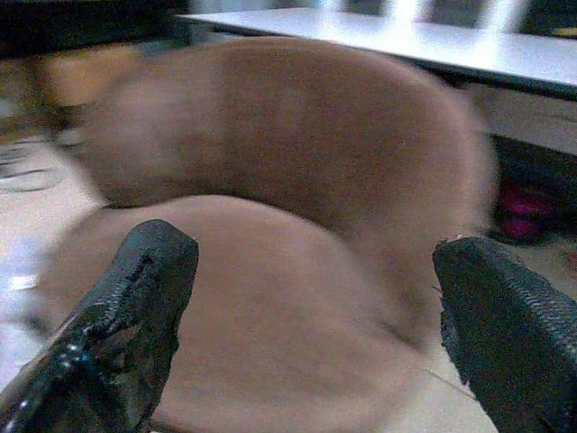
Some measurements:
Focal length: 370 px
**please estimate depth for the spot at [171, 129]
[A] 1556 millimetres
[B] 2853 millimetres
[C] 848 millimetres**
[C]

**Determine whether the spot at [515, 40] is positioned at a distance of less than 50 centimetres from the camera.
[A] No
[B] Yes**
[A]

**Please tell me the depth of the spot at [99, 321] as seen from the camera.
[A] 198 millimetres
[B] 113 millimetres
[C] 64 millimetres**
[C]

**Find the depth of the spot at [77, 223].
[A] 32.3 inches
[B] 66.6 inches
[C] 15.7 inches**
[A]

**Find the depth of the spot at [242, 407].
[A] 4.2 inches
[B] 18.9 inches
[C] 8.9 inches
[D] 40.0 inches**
[B]

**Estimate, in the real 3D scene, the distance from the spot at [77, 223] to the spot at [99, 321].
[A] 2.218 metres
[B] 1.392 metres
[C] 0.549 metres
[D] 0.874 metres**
[D]

